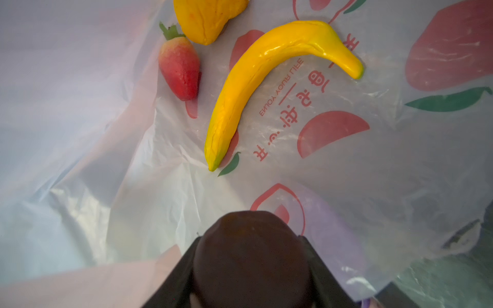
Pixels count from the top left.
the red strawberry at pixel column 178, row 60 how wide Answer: Looks like 5.2 centimeters.
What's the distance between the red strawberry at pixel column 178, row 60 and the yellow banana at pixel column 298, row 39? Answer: About 14.4 centimeters.
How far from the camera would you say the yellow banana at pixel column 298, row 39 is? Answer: Maybe 15.5 centimeters.
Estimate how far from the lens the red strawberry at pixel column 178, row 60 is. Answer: Approximately 21.4 centimeters.
